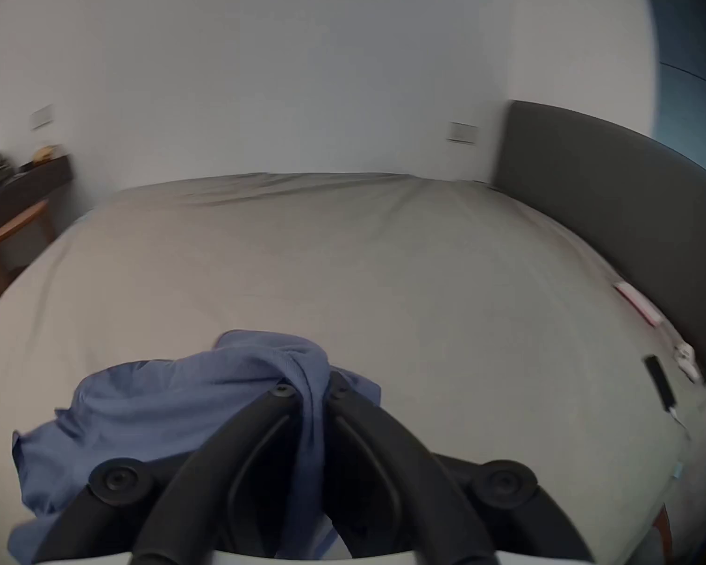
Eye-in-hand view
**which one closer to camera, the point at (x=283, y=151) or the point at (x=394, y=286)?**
point at (x=394, y=286)

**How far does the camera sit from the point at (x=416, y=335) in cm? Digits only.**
42.1

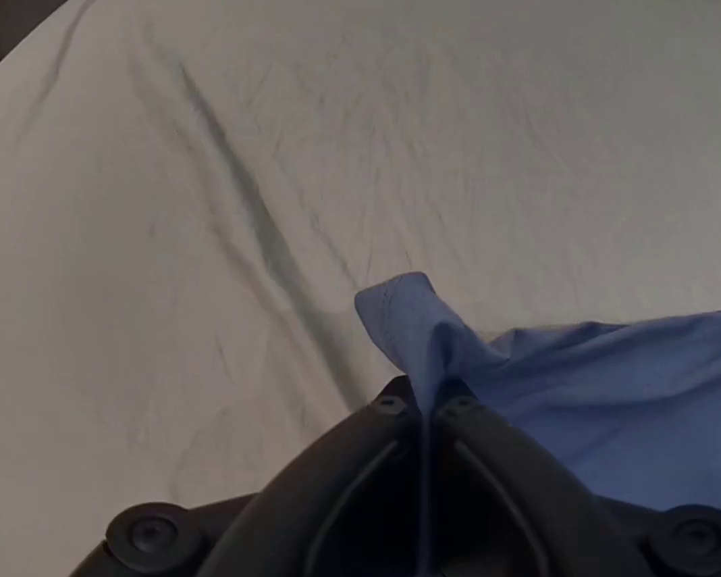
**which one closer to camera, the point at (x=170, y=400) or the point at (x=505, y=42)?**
point at (x=170, y=400)

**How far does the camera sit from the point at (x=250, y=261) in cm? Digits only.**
22.1

